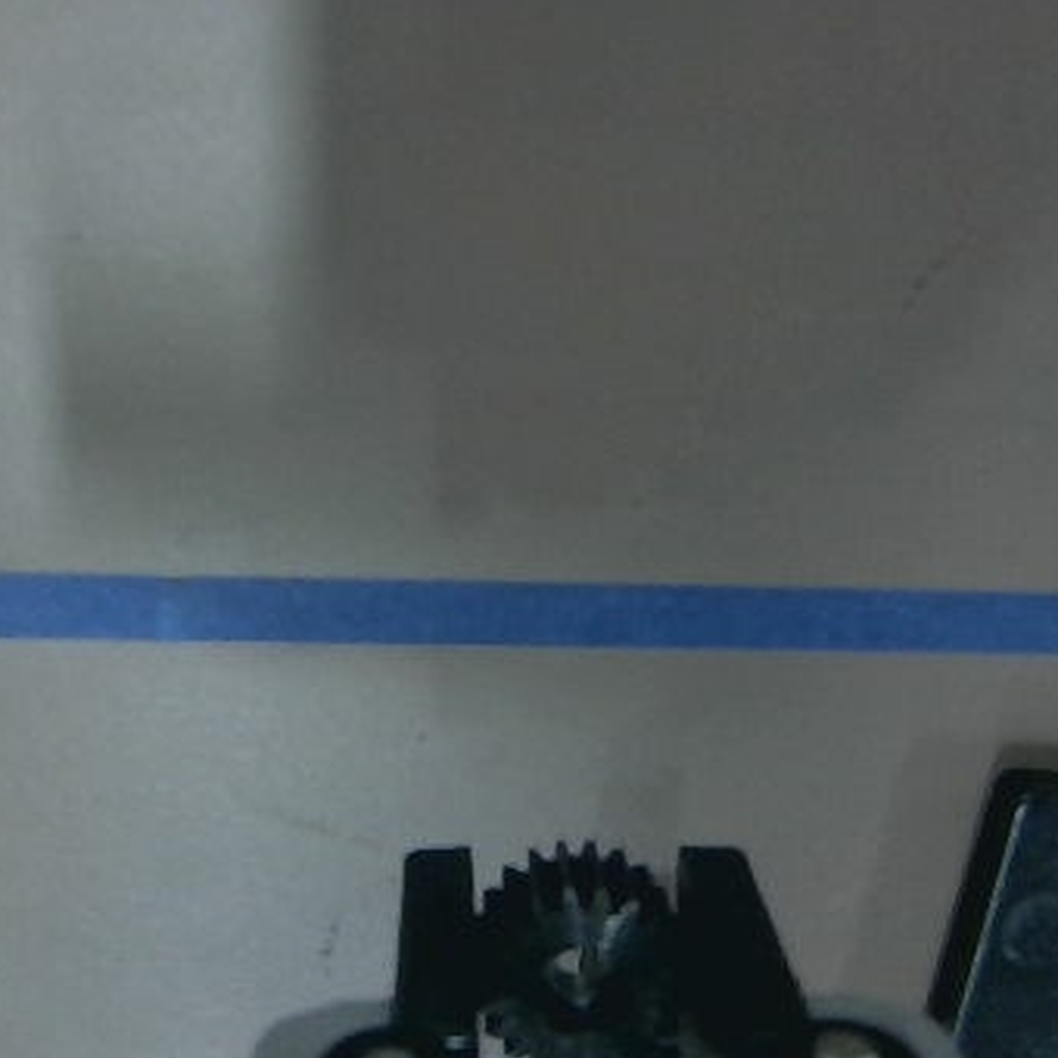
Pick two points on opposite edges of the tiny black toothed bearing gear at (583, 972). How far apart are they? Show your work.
Physical size ~ 1.5 cm
Edges: (505, 972), (670, 972)
Size in pixels = 670 - 505 = 165 px
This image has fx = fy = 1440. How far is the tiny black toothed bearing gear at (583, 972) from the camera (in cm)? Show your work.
Distance from the camera = focal length * physical size / size in pixels = 1440 * 1.5 / 165 = 13.1 cm
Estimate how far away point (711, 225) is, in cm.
18.7
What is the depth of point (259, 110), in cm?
17.8
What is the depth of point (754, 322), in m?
0.191
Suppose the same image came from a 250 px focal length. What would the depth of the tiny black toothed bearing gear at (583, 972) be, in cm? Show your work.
Distance from the camera = focal length * physical size / size in pixels = 250 * 1.5 / 165 = 2.3 cm
